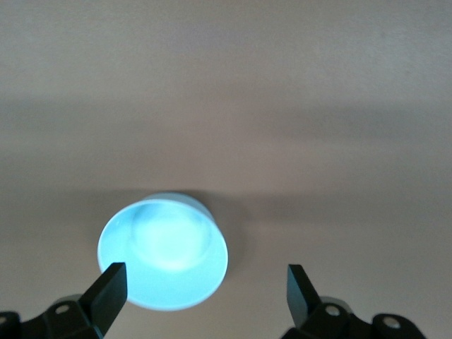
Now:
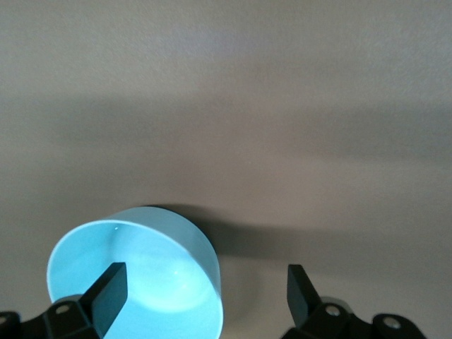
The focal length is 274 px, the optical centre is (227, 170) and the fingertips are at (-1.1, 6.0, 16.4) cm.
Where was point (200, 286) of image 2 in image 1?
[203, 246]
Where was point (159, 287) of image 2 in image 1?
[173, 252]
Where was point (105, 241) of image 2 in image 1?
[130, 218]
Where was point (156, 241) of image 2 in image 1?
[170, 215]
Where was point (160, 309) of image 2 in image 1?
[173, 269]
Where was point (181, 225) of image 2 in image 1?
[190, 200]
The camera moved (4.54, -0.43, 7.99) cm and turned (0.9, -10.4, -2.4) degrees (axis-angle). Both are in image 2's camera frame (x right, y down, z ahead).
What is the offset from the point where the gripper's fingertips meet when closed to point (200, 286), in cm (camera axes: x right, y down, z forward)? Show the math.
In image 1: (203, 246)
Lens distortion: small
With the camera's turn undone = (203, 246) rotated by (-0.9, 10.4, 2.4) degrees = (250, 251)
Disparity in x = 250 - 200 = 50 px
Pixels from centre = 250 - 227 = 23 px
Depth = (focal length * move right - pixels from centre * move ahead) / disparity = (274 * 4.54 - 23 * 7.99) / 50 = (1243.96 - 183.77) / 50 = 1060.19 / 50 = 21.2 cm
Right of the camera = (x - centre x) * depth / focal length = (200 - 227) * 21.2 / 274 = -2.1 cm
Down from the camera = (y - centre y) * depth / focal length = (286 - 170) * 21.2 / 274 = 9.0 cm
From the fingertips = (right, down, depth) - fingertips = (-2.1, 9.0, 21.2) - (-1.1, 6.0, 16.4) = (-1.0, 3.0, 4.8) cm
Is that point where the fingertips would close? no
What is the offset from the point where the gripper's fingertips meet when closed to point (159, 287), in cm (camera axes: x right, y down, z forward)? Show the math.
In image 1: (173, 252)
Lens distortion: small
With the camera's turn undone = (173, 252) rotated by (-0.9, 10.4, 2.4) degrees = (220, 254)
Disparity in x = 220 - 159 = 61 px
Pixels from centre = 220 - 227 = -7 px
Depth = (focal length * move right - pixels from centre * move ahead) / disparity = (274 * 4.54 - (-7) * 7.99) / 61 = (1243.96 - (-55.93)) / 61 = 1299.89 / 61 = 21.3 cm
Right of the camera = (x - centre x) * depth / focal length = (159 - 227) * 21.3 / 274 = -5.3 cm
Down from the camera = (y - centre y) * depth / focal length = (287 - 170) * 21.3 / 274 = 9.1 cm
From the fingertips = (right, down, depth) - fingertips = (-5.3, 9.1, 21.3) - (-1.1, 6.0, 16.4) = (-4.2, 3.1, 4.9) cm
Is that point where the fingertips would close? no
